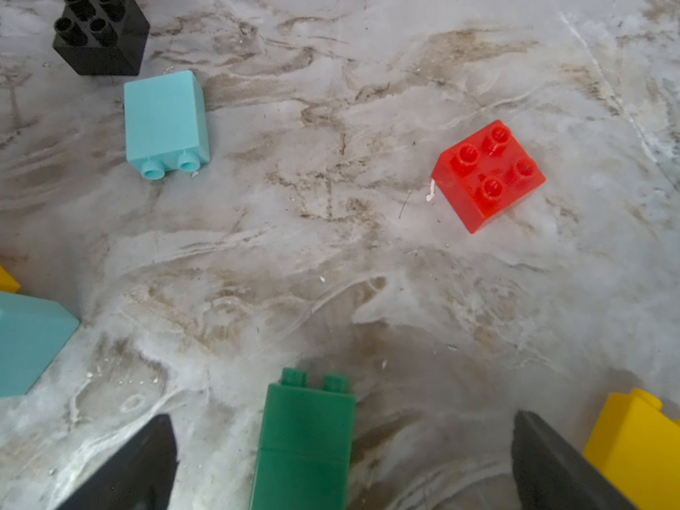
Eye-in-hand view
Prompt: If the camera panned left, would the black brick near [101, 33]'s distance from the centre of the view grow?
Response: no

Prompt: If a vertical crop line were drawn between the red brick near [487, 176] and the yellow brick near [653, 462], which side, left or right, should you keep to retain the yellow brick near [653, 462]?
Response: right

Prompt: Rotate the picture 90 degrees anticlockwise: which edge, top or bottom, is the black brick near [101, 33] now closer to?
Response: bottom

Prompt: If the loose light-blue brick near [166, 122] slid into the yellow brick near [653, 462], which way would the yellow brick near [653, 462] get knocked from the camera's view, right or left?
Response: right

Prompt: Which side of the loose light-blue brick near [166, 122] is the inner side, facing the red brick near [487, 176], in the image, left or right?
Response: right

